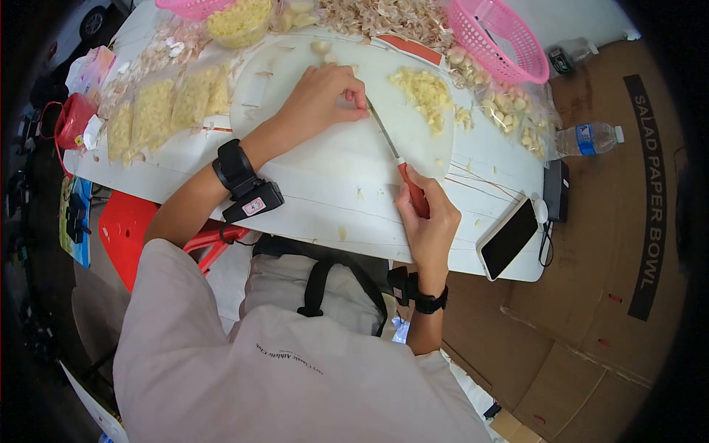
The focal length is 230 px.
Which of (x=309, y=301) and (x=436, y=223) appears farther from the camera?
(x=309, y=301)

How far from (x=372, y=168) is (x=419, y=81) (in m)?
0.157

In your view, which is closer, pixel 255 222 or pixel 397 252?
pixel 255 222

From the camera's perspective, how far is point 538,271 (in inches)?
14.33

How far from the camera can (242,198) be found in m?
0.230

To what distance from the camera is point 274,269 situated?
390mm

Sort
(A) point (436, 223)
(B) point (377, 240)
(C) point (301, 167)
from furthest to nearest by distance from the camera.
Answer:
(B) point (377, 240)
(C) point (301, 167)
(A) point (436, 223)

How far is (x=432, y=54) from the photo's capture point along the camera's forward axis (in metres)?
0.277

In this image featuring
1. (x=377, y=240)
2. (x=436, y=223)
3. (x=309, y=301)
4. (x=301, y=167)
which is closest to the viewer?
(x=436, y=223)

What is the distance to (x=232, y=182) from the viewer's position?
21.0cm

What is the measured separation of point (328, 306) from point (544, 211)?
458mm

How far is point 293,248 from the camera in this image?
1.315 feet

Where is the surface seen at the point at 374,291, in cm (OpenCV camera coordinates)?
(4.9, 13.1, 41.1)

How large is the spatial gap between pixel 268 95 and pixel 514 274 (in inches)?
21.13

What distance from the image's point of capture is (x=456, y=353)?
0.625 m

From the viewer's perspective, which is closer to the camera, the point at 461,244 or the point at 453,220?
the point at 453,220

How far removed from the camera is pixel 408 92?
282 mm

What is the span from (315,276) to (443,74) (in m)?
0.399

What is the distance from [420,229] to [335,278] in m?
0.187

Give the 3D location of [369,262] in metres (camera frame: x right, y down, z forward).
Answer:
(0.041, 0.079, 0.430)

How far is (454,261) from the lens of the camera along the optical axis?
1.176ft

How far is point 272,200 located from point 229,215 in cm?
5.4

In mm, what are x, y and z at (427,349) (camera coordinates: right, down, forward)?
(133, 216, 322)
